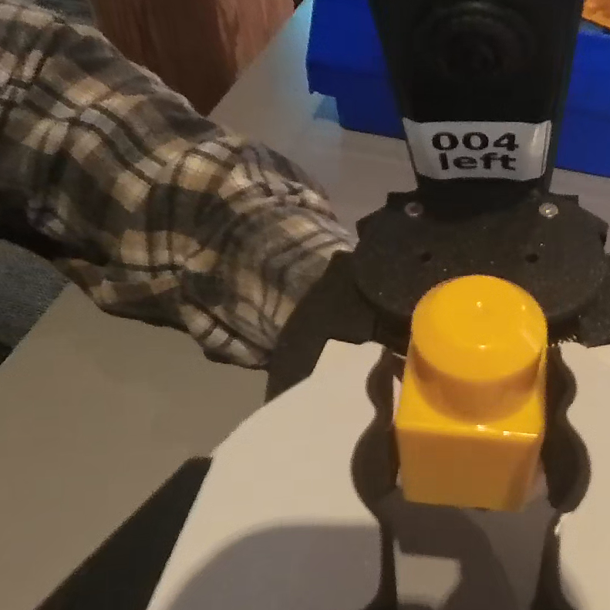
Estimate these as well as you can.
Work out how far the point at (338, 581) is from the camera's viewpoint.

0.072 m

What depth does the camera see the point at (166, 42) at?

0.829 m

What is the Euclidean distance between the point at (531, 1) and the point at (551, 9)?

0.005 m

closer to camera: the point at (164, 369) or the point at (551, 9)?

The point at (551, 9)

